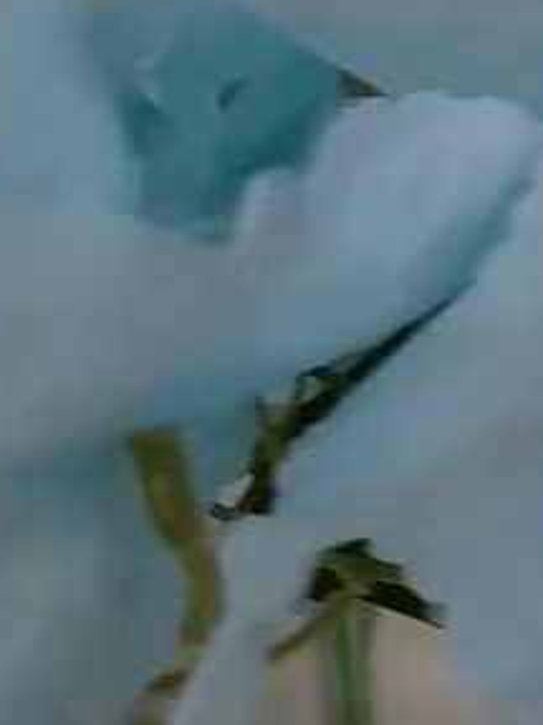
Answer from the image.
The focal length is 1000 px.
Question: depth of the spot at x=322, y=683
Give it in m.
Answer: In this image, the depth of the spot at x=322, y=683 is roughly 0.197 m.

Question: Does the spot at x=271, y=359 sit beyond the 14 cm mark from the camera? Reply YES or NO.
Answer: NO

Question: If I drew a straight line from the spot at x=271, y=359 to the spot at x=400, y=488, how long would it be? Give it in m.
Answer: Straight-line distance, the spot at x=271, y=359 to the spot at x=400, y=488: 0.012 m.

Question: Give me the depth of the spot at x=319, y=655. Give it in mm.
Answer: The camera is separated from the spot at x=319, y=655 by 195 mm.

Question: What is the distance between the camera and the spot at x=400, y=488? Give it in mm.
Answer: Relative to the camera, the spot at x=400, y=488 sits at a depth of 65 mm.

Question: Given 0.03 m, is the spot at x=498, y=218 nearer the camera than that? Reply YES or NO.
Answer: NO

